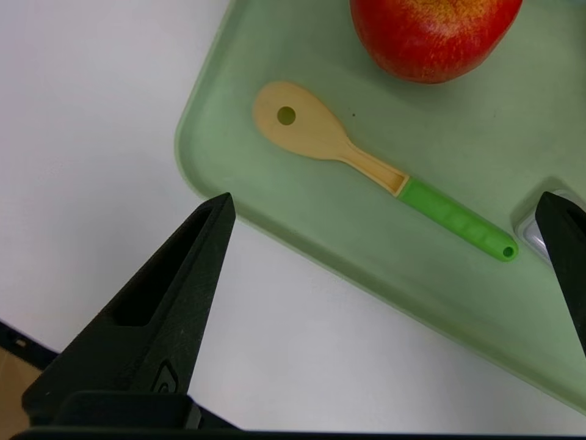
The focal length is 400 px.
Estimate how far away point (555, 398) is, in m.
0.24
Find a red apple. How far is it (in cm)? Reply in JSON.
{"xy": [435, 34], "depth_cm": 15.7}
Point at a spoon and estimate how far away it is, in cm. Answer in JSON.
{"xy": [376, 175], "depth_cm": 22.6}
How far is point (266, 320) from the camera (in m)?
0.26
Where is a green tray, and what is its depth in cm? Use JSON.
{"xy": [334, 239], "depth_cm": 24.3}
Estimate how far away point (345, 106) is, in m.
0.23
